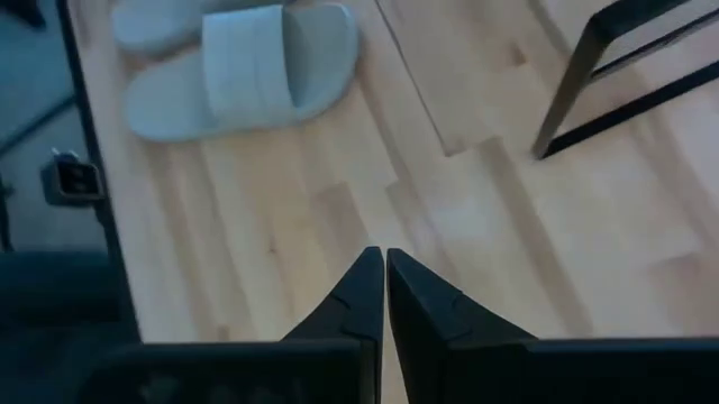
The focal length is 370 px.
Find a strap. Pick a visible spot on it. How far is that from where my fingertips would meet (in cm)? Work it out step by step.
Where the fingertips would meet: at (394, 265), depth ≈ 10.9 cm
Strap: at (243, 38), depth ≈ 29.4 cm
Ahead = object depth − fingertip depth = 29.4 − 10.9 = 18.5 cm
Right of the fingertips ≈ -10.4 cm
Down from the fingertips ≈ -15.2 cm
Total distance = √(ahead² + right² + down²) = √(18.5² + (-10.4)² + (-15.2)²) = 26.1 cm
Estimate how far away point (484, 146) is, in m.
0.29
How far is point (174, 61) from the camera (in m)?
0.37
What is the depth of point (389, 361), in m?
0.30
